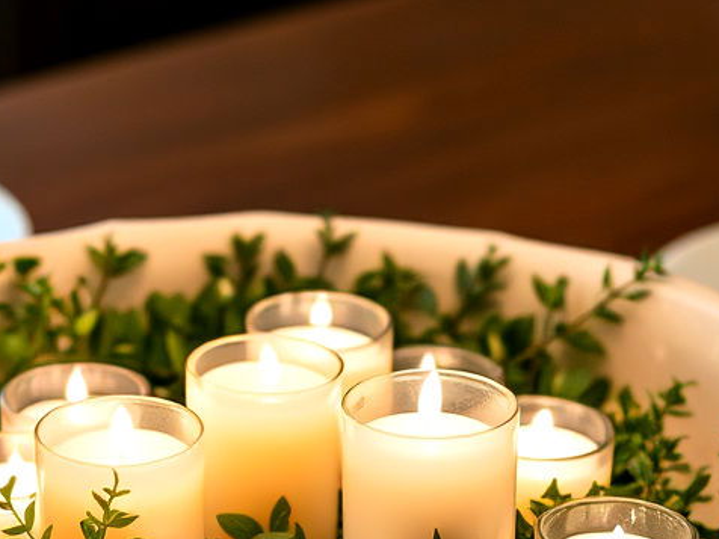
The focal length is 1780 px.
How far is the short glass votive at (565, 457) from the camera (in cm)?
74.1
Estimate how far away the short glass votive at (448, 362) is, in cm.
77.2
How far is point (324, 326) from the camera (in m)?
0.80
